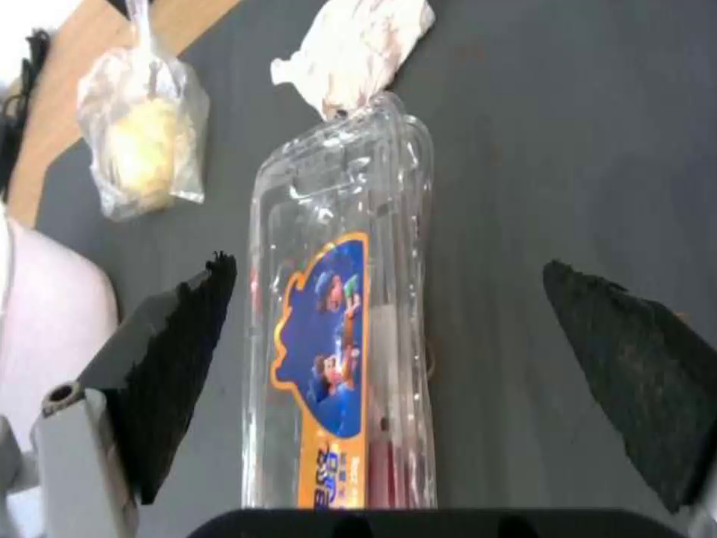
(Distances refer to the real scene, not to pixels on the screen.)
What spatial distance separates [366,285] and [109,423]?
0.387ft

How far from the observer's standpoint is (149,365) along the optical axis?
0.257 feet

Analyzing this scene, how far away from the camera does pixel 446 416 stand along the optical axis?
179mm

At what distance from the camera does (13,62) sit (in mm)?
714

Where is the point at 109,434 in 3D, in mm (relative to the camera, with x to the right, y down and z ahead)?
(-47, 24, 69)

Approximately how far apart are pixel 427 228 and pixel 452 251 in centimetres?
1.8

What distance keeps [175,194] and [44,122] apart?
1.437 ft

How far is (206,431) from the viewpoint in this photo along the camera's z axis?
25.1 centimetres

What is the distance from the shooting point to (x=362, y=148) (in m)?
0.204

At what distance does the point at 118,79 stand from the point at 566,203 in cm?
33.5

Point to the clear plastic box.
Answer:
[342,330]

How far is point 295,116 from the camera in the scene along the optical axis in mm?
268

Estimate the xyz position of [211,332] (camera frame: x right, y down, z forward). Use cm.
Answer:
(-4.3, 1.4, 10.7)

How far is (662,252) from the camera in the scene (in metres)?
0.150

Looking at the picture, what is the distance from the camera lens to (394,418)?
158 mm

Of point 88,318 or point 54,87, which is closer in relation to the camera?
point 88,318

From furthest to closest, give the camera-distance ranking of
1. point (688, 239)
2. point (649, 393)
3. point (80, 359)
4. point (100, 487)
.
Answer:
point (80, 359), point (688, 239), point (649, 393), point (100, 487)

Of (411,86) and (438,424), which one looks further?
(411,86)
